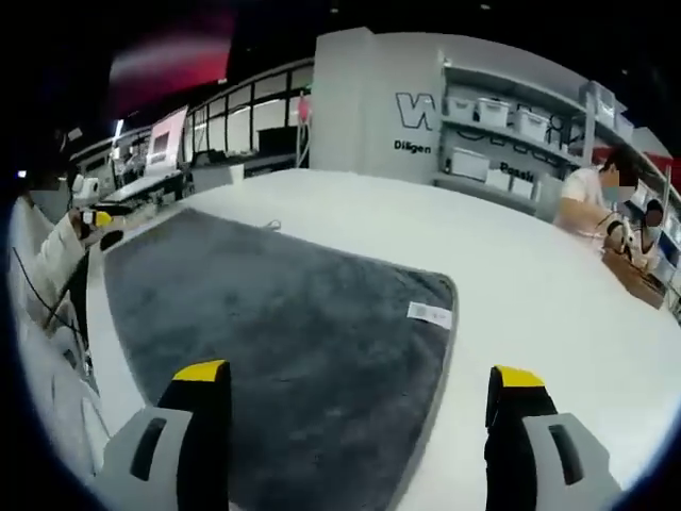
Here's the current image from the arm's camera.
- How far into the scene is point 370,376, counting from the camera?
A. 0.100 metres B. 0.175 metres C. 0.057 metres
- B.
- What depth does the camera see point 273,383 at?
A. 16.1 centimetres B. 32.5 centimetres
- A.
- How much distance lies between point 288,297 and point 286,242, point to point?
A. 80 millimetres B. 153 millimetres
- B.
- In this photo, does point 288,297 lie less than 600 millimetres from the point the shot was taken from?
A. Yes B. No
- A.
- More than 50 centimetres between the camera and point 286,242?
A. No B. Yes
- A.
